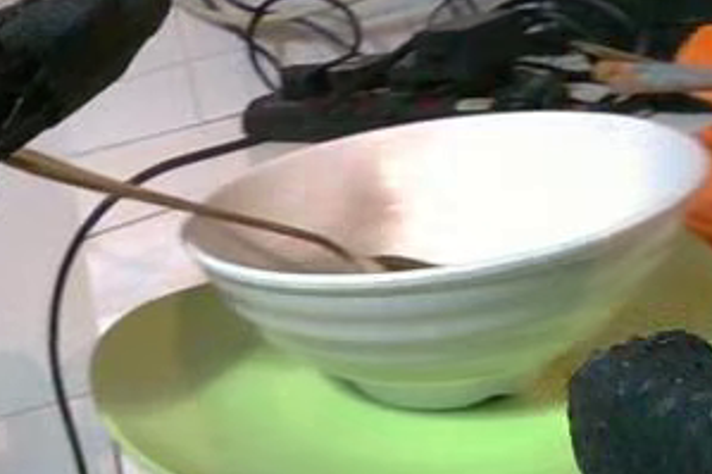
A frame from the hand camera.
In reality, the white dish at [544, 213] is 119 mm wide.
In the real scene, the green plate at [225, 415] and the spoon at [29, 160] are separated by 110 mm, point to point.
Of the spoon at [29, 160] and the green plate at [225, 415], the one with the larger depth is the green plate.
